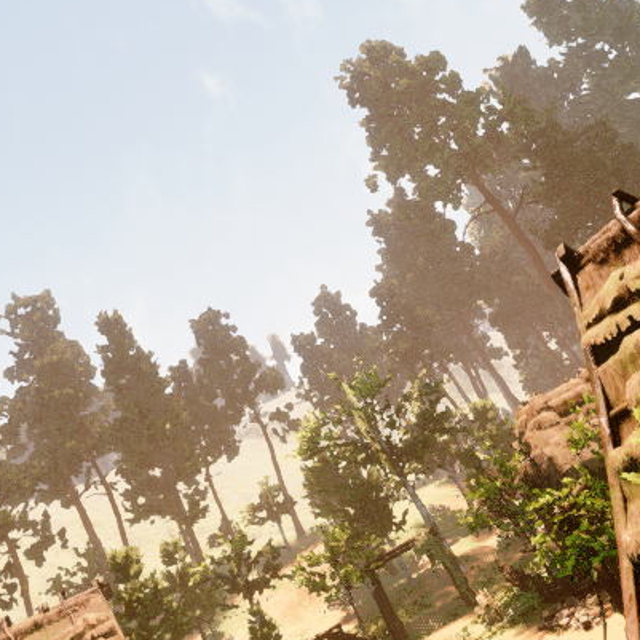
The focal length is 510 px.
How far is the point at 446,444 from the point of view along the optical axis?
155 feet

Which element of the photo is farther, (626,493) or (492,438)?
(492,438)

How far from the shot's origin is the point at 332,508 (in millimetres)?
43773

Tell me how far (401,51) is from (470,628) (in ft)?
224

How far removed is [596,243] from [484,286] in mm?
59701

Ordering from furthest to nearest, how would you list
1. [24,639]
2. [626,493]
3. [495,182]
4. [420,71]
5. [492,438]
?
[495,182], [420,71], [492,438], [24,639], [626,493]

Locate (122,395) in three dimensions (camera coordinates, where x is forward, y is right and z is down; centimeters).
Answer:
(5685, -2294, 850)

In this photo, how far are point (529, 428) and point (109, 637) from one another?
60.4 feet

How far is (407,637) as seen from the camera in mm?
24489

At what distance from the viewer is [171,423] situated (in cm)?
5678

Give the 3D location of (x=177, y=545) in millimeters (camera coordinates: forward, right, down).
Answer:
(39529, -11242, 17381)

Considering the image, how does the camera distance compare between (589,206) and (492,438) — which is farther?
(589,206)

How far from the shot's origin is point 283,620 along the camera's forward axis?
41.6 m

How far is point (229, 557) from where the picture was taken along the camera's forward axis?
33.7 m

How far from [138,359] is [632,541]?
5714 centimetres

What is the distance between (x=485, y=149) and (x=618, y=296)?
49.5 metres

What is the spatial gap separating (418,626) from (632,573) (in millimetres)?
22400

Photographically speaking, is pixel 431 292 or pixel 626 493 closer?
pixel 626 493

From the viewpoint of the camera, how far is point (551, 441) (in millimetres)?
21822

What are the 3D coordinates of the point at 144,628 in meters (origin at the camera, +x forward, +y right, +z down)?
(26.34, -9.22, 15.87)

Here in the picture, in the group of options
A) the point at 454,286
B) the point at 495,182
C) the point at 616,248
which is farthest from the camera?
the point at 495,182

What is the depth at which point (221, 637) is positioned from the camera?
134ft

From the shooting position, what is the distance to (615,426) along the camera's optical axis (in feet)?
25.0
